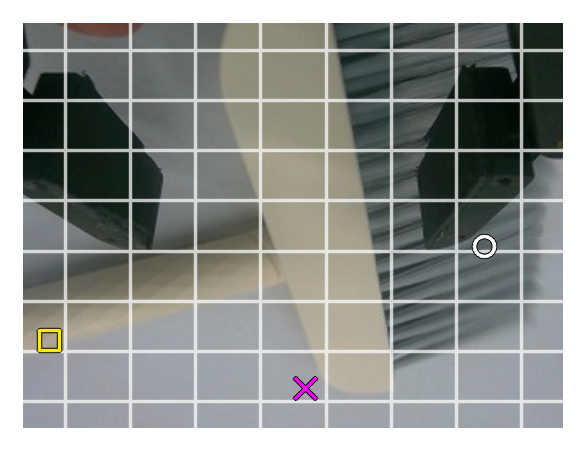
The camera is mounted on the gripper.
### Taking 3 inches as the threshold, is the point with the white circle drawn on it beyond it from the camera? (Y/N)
Y

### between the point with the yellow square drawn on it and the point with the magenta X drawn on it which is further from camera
the point with the magenta X drawn on it

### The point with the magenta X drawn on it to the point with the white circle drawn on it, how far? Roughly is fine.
approx. 4 inches

